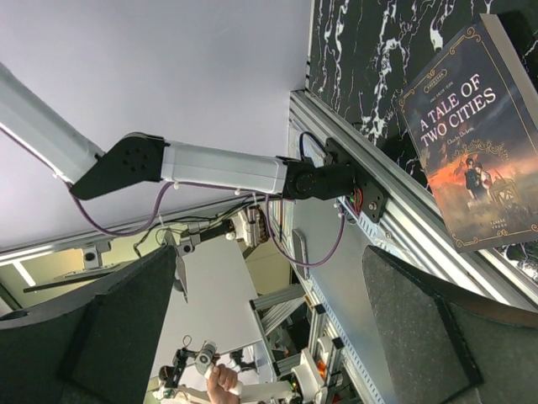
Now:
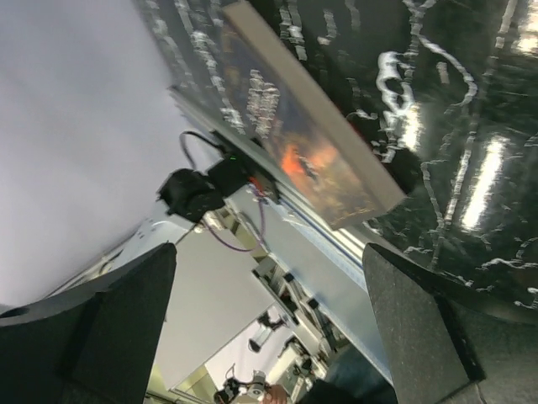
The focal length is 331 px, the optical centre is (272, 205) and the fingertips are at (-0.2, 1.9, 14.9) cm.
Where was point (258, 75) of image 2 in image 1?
[477, 80]
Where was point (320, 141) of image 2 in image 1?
[530, 150]
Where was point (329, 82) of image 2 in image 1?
out of view
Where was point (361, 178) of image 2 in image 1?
out of view
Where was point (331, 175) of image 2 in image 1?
[514, 188]
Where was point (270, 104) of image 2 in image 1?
[469, 111]
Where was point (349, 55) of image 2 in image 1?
out of view
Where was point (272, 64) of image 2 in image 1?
[509, 71]
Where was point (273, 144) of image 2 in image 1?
[435, 152]
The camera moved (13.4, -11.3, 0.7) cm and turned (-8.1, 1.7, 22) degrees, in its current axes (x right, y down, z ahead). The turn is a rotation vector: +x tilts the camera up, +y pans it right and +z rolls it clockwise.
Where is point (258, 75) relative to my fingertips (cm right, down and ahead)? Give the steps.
In image 1: (477, 80)
Lens distortion: small
Corrected for the turn = (477, 80) rotated by (8.1, -1.7, -22) degrees = (406, -46)
Shift in x = 406 − 258 = 148 px
Pixels from centre = 406 − 272 = 134 px
Depth = (focal length × move right − pixels from centre × move ahead) ÷ shift = (331 × 13.4 − 134 × 0.7) ÷ 148 = (4435.4 − 93.8) ÷ 148 = 4341.6 ÷ 148 = 29.3 cm
Right of the camera ≈ -1.2 cm
Down from the camera ≈ -11.7 cm
From the fingertips = (right, down, depth) − fingertips = (-1.2, -11.7, 29.3) − (-0.2, 1.9, 14.9) = (-1.0, -13.6, 14.4) cm
Between the fingers? no
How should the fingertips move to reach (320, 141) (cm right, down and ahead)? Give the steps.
In image 1: (530, 150)
Lens distortion: small
Corrected for the turn = (530, 150) rotated by (8.1, -1.7, -22) degrees = (479, 8)
Shift in x = 479 − 320 = 159 px
Pixels from centre = 479 − 272 = 207 px
Depth = (focal length × move right − pixels from centre × move ahead) ÷ shift = (331 × 13.4 − 207 × 0.7) ÷ 159 = (4435.4 − 144.9) ÷ 159 = 4290.5 ÷ 159 = 27.0 cm
Right of the camera = (x − centre x) × depth ÷ focal length = (320 − 272) × 27.0 ÷ 331 = 3.9 cm
Down from the camera = (y − centre y) × depth ÷ focal length = (141 − 205) × 27.0 ÷ 331 = -5.2 cm
From the fingertips = (right, down, depth) − fingertips = (3.9, -5.2, 27.0) − (-0.2, 1.9, 14.9) = (4.1, -7.1, 12.1) cm
Between the fingers? no
